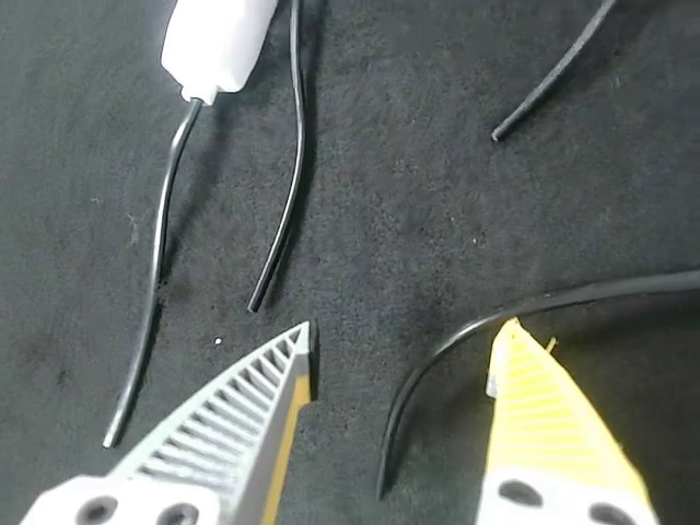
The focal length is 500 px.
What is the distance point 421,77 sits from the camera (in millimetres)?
165

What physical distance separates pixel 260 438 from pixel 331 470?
70 millimetres

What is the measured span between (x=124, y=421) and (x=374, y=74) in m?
0.15

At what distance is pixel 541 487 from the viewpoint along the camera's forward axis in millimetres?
74

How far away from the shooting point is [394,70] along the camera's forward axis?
169mm

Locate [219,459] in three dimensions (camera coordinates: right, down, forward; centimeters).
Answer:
(-2.0, 3.4, 8.3)

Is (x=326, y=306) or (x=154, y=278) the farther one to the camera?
(x=154, y=278)

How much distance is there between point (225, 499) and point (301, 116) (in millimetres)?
132

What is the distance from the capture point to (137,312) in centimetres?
18.6

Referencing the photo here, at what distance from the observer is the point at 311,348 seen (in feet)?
0.38

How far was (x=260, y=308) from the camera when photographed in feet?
0.55

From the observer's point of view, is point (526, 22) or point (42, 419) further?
point (42, 419)

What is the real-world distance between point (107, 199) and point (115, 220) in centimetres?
1.0

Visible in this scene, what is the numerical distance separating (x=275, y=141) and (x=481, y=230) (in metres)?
0.08

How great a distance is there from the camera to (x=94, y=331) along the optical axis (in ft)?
0.62

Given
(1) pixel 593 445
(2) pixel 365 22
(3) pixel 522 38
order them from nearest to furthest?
(1) pixel 593 445 → (3) pixel 522 38 → (2) pixel 365 22

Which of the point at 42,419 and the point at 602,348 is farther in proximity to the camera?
the point at 42,419

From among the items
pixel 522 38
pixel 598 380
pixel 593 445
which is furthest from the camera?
pixel 522 38

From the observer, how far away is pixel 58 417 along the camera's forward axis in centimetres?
18.8

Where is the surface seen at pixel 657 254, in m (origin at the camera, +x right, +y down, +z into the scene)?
(0.084, -0.001, 0.132)

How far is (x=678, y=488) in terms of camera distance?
0.12 meters

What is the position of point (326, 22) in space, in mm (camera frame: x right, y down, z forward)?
(-4, -86, 183)

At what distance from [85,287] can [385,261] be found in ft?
0.40
